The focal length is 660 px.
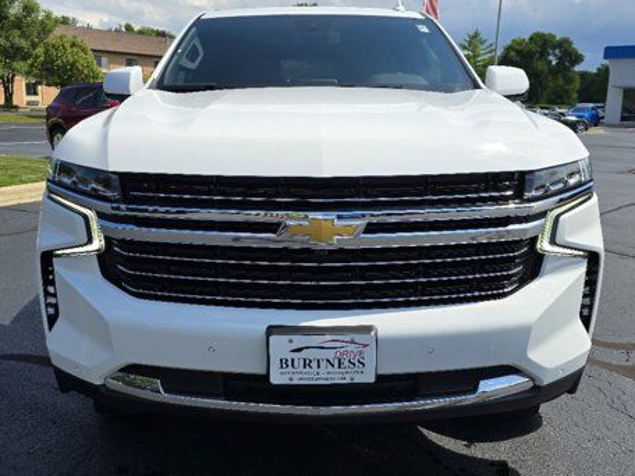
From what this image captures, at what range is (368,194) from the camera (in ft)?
6.84

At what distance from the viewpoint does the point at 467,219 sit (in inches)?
83.8

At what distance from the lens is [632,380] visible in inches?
139

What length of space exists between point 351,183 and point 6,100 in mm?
54321

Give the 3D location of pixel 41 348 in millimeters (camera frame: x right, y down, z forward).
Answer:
(-1598, 639, 3781)

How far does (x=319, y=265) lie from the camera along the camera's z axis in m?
2.11

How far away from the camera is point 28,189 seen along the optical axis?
8.77 meters

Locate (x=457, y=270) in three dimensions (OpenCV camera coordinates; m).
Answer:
(0.46, 0.11, 2.19)

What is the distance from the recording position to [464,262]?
85.6 inches

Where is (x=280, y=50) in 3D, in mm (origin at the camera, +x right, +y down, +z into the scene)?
(-210, -1066, 3708)

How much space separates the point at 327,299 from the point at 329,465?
35.5 inches

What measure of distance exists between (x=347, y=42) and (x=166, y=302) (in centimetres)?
226

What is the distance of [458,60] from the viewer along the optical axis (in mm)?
3800

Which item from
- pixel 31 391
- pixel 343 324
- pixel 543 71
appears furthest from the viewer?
pixel 543 71

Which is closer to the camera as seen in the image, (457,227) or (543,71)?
(457,227)

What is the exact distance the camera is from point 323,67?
3601 millimetres

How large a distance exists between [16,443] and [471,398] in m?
1.93

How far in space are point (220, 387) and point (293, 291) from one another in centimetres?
39

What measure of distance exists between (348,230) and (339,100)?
0.87 meters

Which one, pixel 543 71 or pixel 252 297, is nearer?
pixel 252 297

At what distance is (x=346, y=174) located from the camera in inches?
80.1

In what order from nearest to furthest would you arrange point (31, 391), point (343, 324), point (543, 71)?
point (343, 324), point (31, 391), point (543, 71)
